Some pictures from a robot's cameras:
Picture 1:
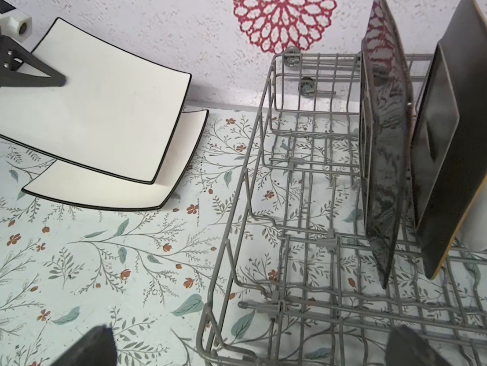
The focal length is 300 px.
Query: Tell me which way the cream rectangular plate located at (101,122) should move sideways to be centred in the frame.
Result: right
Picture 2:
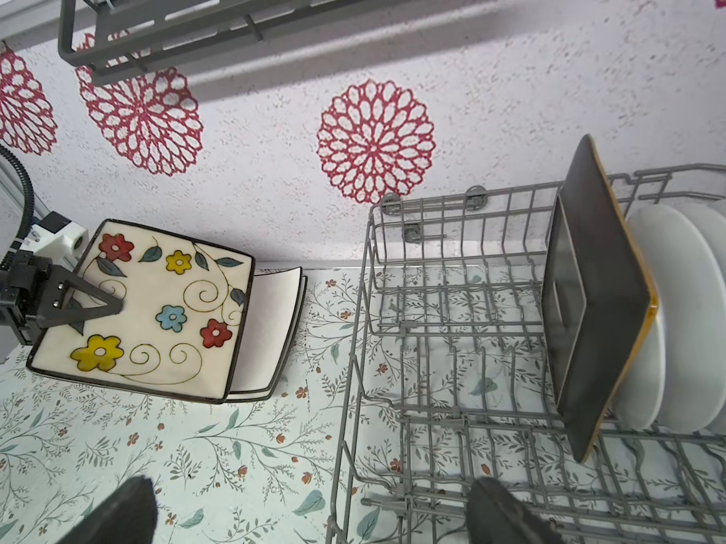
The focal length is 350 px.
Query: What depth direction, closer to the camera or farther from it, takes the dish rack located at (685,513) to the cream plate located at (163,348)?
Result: farther
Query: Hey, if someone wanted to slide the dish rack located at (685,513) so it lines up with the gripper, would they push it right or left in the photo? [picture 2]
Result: left
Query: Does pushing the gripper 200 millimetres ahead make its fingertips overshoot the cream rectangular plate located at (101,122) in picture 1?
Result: no
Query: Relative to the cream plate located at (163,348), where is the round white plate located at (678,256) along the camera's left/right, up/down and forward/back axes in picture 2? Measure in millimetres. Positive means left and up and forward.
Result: (-439, 84, -172)
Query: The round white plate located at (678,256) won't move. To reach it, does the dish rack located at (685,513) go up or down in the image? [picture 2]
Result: up
